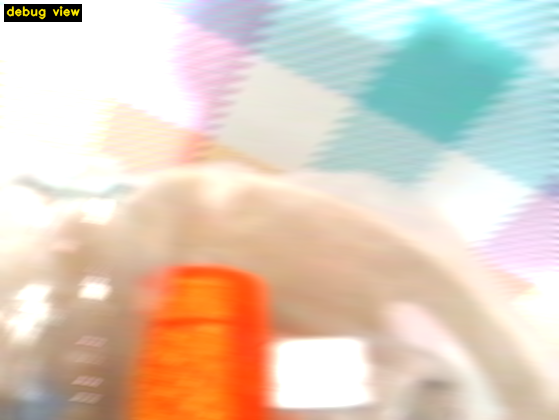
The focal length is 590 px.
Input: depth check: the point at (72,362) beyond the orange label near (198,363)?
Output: no
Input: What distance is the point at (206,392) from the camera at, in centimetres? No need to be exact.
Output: 21 cm
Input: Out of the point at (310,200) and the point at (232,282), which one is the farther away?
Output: the point at (310,200)
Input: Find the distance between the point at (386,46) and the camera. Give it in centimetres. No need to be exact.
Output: 43 cm
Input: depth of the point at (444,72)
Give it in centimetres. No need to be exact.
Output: 44 cm
